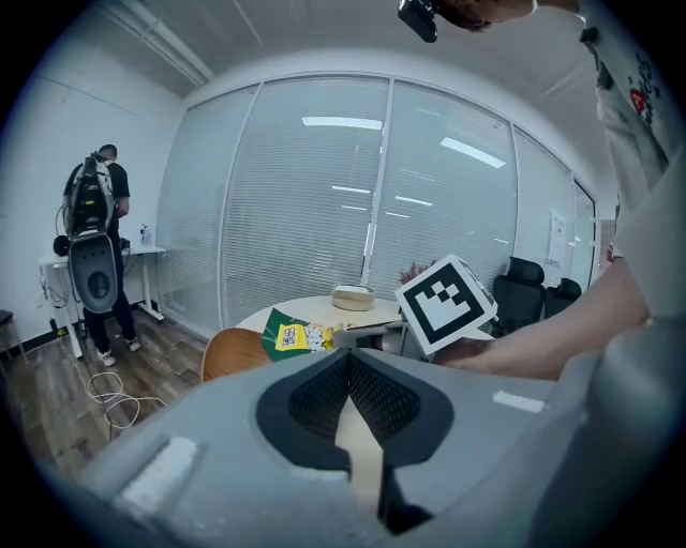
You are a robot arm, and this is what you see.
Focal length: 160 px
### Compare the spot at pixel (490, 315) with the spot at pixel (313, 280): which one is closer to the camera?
The spot at pixel (490, 315) is closer.

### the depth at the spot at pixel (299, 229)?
39.0 inches or so.

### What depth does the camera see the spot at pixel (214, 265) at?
The camera is 41.9 inches from the spot at pixel (214, 265).

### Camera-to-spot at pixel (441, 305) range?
4.7 inches, roughly.

